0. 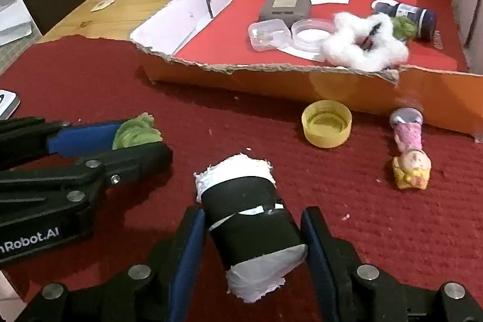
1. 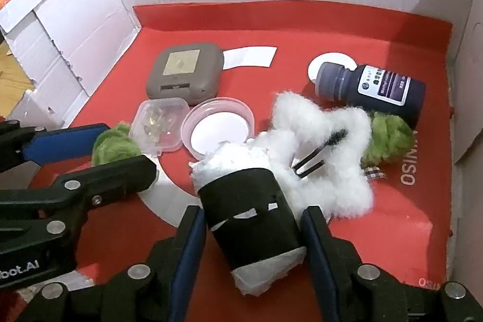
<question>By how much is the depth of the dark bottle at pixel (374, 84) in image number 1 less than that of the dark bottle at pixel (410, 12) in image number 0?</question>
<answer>7.8 centimetres</answer>
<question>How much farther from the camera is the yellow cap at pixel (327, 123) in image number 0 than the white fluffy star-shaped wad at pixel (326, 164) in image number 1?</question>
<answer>6.0 centimetres</answer>
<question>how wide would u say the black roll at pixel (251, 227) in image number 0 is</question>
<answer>around 3.1 centimetres</answer>
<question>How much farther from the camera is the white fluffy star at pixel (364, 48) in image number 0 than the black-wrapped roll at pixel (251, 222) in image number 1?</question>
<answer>10.0 centimetres</answer>
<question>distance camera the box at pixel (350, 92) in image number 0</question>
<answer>around 16.3 centimetres</answer>
